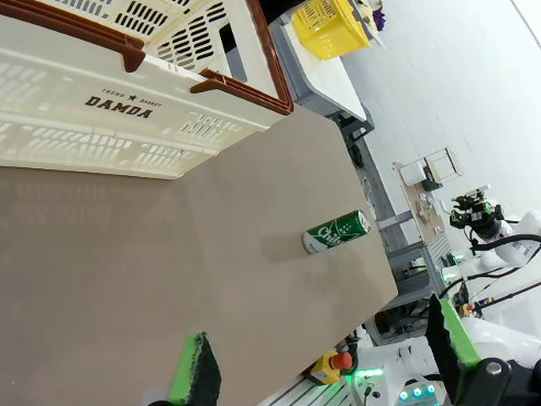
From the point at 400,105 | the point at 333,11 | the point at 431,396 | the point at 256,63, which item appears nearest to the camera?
the point at 256,63

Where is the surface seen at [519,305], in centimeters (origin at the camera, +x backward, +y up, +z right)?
(-352.8, -107.3, 260.0)

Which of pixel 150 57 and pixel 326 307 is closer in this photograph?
pixel 150 57

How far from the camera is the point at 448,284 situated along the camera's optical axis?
249.7 cm

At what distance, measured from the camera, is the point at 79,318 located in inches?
14.39

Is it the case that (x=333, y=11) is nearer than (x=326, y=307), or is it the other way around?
(x=326, y=307)

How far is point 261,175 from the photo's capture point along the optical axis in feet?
2.512

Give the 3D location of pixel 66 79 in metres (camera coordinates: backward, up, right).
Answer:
(-0.271, 0.095, -0.158)

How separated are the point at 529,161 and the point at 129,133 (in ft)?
14.710

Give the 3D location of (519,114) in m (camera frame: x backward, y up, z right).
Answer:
(-3.763, 0.995, 2.746)

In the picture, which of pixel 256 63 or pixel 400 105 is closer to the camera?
pixel 256 63

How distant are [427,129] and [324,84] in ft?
11.025

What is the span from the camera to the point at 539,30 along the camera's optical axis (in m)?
3.543

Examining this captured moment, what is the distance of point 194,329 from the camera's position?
0.486 meters

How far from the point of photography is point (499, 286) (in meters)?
3.690

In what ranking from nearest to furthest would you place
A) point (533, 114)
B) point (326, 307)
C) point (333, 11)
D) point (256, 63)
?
point (256, 63)
point (326, 307)
point (333, 11)
point (533, 114)

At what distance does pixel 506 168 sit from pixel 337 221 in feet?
13.034

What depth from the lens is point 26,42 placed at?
21.4 centimetres

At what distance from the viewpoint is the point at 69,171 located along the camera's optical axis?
16.56 inches

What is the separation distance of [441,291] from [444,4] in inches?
139.20

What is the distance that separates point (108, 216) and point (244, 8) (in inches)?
12.72

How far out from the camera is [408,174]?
8.693 feet

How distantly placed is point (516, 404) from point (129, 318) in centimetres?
40.8
